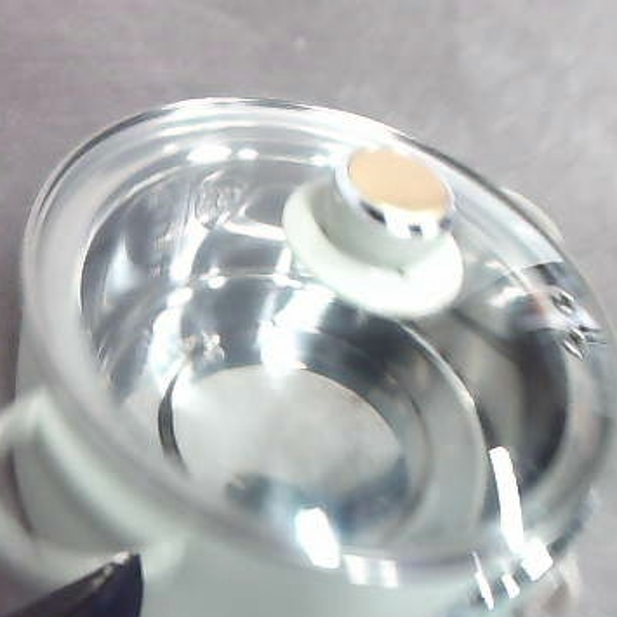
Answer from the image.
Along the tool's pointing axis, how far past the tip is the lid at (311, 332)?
~30.2 centimetres

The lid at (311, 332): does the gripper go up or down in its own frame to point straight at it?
down

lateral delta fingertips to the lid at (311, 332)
5.4 centimetres to the left

